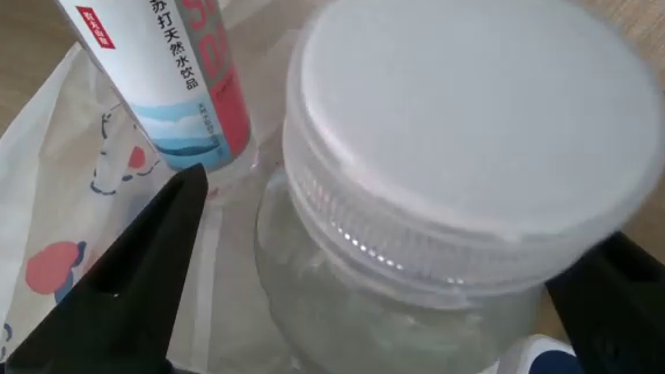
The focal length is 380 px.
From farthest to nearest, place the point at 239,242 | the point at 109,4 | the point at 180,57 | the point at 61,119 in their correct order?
1. the point at 239,242
2. the point at 61,119
3. the point at 180,57
4. the point at 109,4

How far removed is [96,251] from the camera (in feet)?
0.636

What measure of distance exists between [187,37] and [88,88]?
0.088 meters

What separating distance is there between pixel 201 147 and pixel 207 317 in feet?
0.315

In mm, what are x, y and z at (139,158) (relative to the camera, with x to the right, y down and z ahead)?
(-119, -18, 229)

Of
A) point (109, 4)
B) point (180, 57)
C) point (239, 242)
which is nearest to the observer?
point (109, 4)

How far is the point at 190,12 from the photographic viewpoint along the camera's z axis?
0.142 meters

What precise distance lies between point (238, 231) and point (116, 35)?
0.131 meters

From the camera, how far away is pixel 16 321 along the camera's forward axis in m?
0.155

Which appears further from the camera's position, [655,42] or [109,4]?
[655,42]

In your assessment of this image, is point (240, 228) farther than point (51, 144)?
Yes

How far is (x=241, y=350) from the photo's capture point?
20.1 centimetres

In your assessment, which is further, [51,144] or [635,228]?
[635,228]

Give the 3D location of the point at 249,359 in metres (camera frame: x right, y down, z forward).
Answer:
(-0.045, 0.093, 0.199)

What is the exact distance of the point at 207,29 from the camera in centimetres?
15.4

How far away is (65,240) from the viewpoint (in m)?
0.186

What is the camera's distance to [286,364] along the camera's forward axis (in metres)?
0.198

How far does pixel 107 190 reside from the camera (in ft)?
0.690

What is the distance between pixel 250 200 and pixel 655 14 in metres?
0.265

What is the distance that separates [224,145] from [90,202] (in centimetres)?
8.2

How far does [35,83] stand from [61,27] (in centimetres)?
5.9

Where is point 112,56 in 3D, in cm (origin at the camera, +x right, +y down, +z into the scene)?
(-8.1, -4.8, 13.6)

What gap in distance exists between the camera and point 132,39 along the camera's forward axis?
13.2cm
